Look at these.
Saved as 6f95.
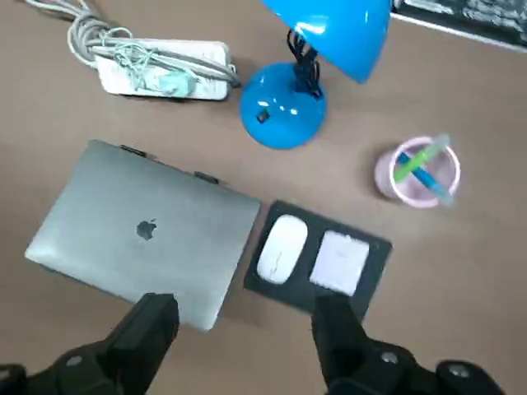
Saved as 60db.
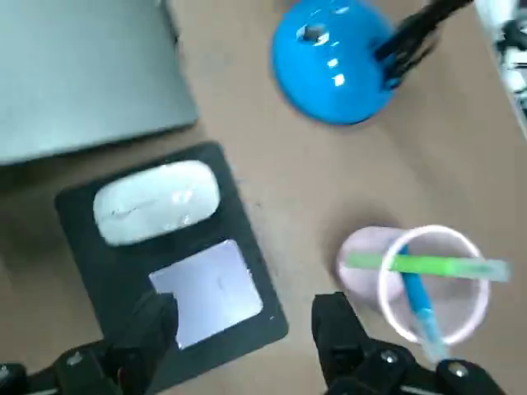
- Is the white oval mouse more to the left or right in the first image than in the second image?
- right
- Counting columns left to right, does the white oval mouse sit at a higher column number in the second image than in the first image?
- no
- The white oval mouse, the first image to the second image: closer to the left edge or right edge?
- left edge
